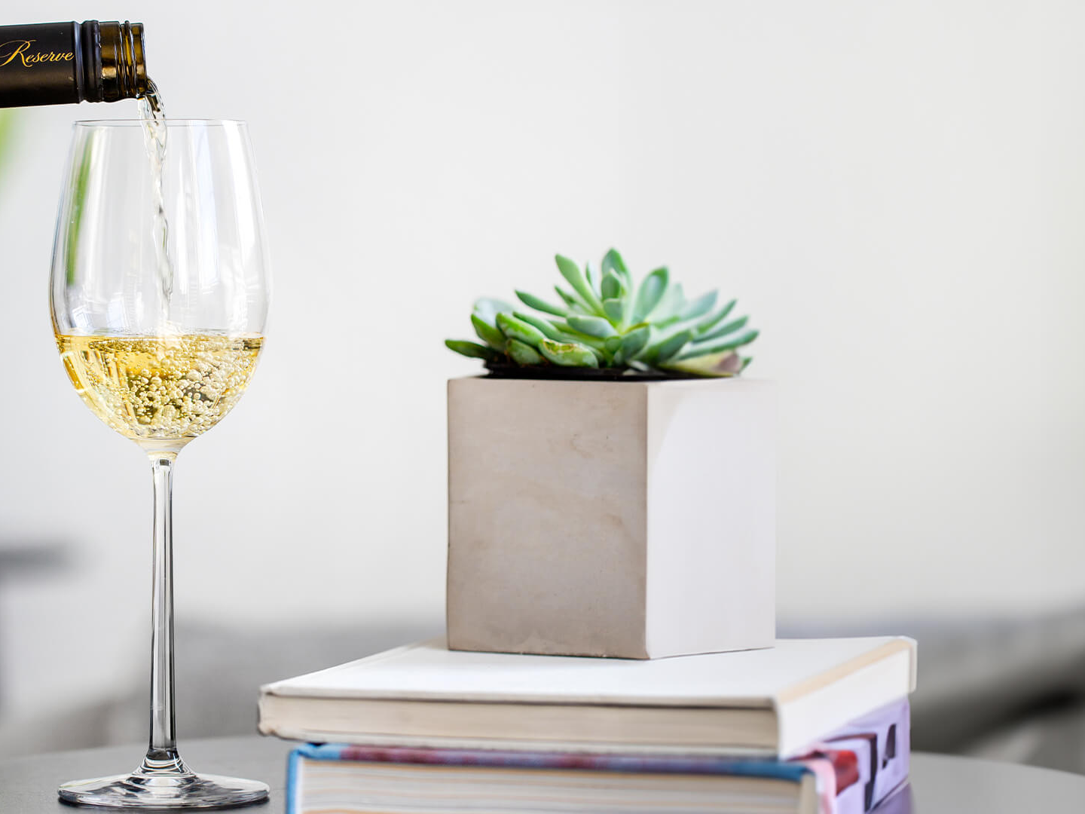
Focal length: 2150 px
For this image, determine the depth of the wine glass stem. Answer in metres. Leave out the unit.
0.748
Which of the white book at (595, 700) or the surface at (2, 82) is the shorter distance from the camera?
white book at (595, 700)
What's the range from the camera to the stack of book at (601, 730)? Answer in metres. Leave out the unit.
0.633
